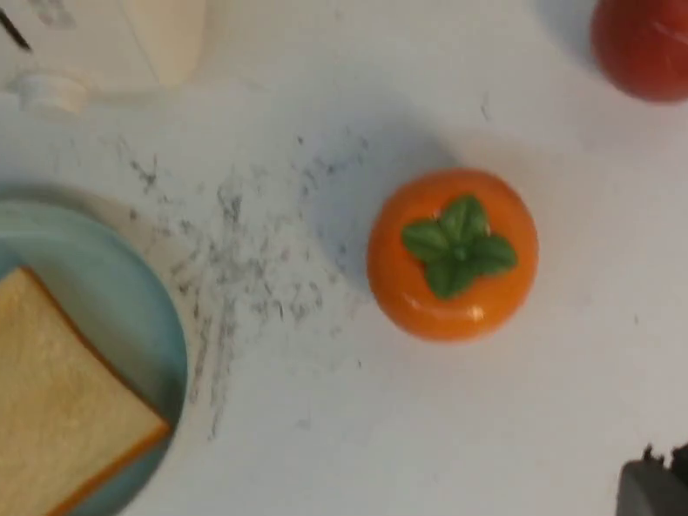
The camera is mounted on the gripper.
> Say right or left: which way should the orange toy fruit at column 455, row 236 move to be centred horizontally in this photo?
left
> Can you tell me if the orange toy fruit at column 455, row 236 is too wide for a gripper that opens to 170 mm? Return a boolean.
false
